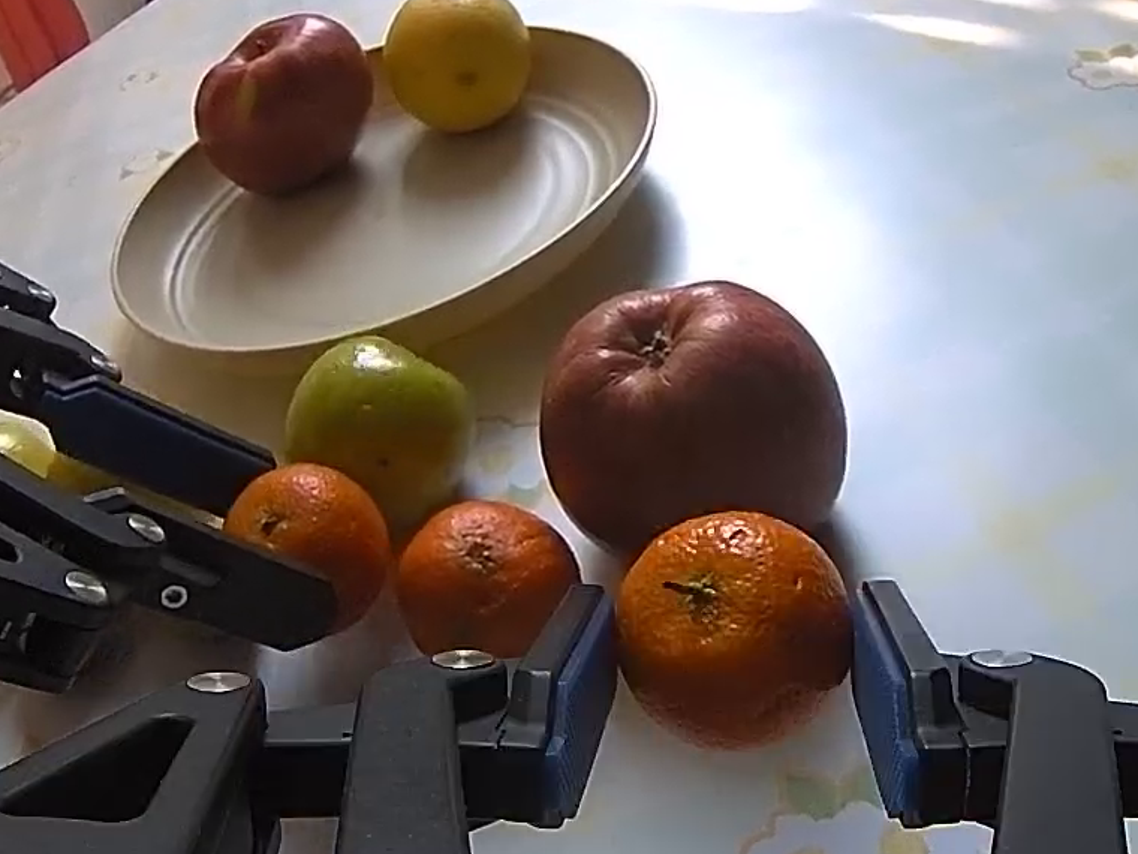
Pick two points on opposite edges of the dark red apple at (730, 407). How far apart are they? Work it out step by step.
Physical span: about 6.3 cm
Endpoints: (539, 432), (840, 394)
Apparent span = sqrt((840 - 539)^2 + (432 - 394)^2) = 303 px
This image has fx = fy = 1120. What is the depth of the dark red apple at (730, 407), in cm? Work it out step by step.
Depth = focal length * physical span / apparent span = 1120 * 6.3 / 303 = 23.3 cm
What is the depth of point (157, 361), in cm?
34.2
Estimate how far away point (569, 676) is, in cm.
11.2
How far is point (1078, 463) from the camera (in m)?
0.256
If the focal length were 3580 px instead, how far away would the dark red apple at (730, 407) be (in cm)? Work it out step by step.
Depth = focal length * physical span / apparent span = 3580 * 6.3 / 303 = 74.4 cm
